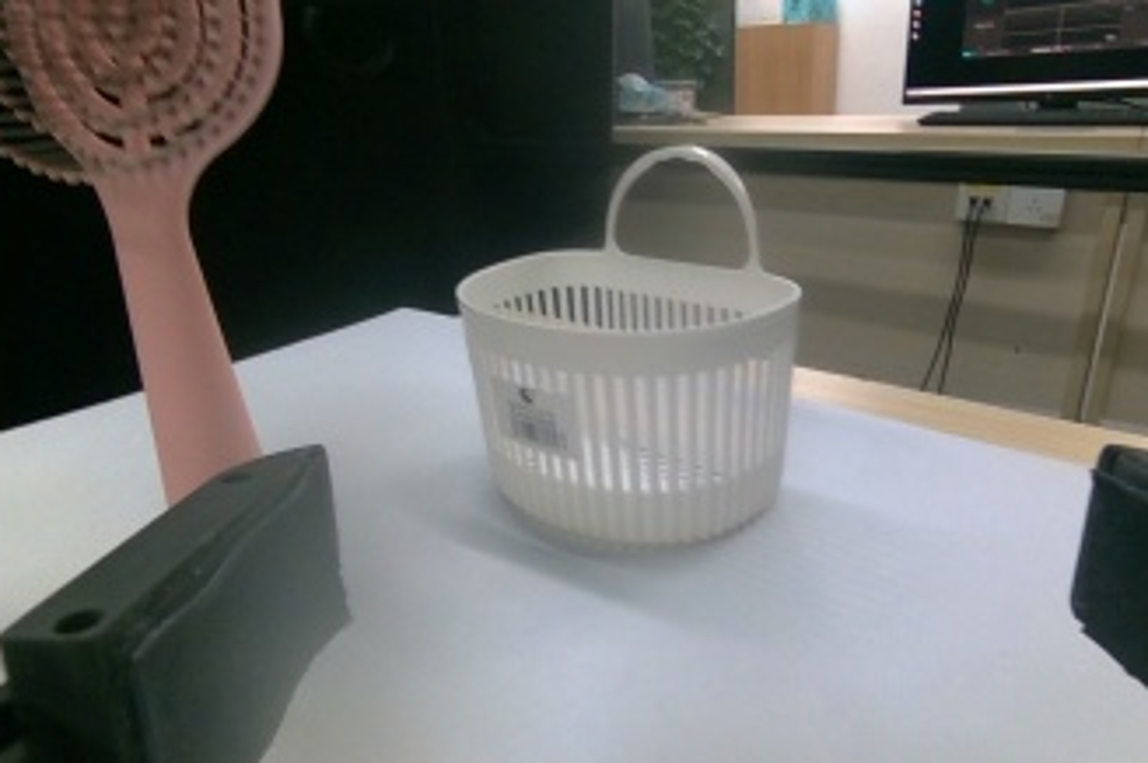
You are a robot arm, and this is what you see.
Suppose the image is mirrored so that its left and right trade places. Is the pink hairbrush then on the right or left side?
right

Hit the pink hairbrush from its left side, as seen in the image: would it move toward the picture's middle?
yes

